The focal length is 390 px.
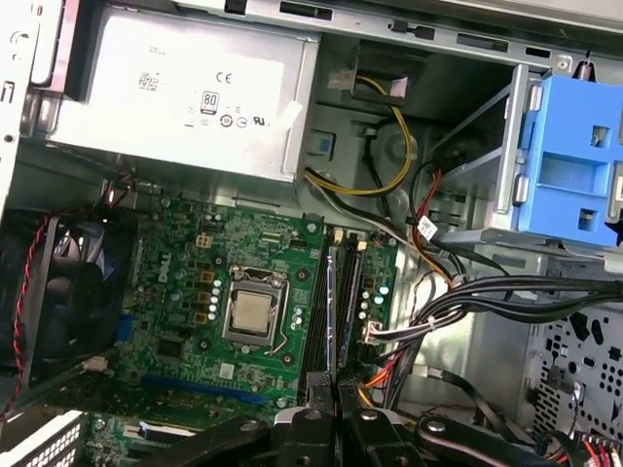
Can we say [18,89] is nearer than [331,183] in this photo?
Yes

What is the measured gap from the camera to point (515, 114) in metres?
0.196

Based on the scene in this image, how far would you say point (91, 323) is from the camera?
25.5 cm

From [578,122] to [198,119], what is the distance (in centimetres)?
19.4

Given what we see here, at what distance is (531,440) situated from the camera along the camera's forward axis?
325 mm

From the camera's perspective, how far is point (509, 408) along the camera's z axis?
358mm

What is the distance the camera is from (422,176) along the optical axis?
0.346 metres

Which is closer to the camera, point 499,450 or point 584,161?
point 499,450

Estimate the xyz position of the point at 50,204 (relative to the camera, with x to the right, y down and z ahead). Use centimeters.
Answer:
(-15.4, -1.9, 22.7)

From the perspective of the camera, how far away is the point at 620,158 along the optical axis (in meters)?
0.191

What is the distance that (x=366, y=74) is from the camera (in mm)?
210

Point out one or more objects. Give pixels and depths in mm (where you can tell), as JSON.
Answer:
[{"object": "stick", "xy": [332, 291]}, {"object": "processor", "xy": [251, 313], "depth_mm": 335}]

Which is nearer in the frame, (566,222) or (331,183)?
(566,222)

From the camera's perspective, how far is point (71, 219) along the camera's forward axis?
21.7cm

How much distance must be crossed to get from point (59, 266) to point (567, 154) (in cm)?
27.9

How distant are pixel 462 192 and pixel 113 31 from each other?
281 mm

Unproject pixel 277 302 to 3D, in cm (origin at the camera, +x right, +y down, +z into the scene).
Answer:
(-2.8, 5.6, 33.7)

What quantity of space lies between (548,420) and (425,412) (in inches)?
4.10
